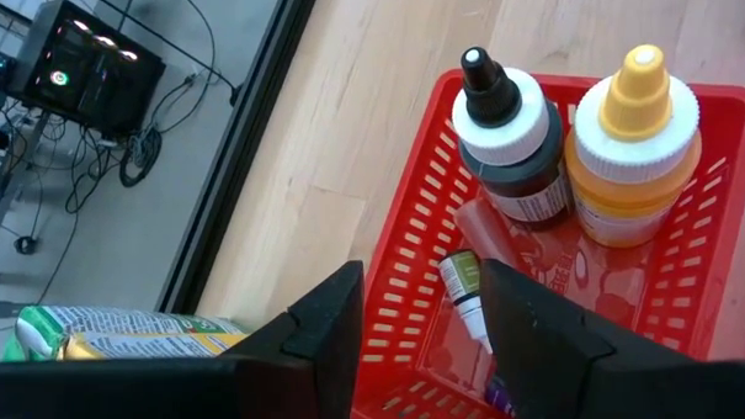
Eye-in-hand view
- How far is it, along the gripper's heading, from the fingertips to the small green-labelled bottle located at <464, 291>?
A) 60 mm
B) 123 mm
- A
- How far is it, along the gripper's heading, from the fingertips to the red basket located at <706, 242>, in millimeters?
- 17 mm
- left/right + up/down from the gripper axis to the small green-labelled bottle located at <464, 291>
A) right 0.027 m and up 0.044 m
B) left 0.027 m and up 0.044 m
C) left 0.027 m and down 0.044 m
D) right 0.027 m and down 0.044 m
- D
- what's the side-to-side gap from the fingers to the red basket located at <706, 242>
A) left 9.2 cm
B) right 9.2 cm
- B
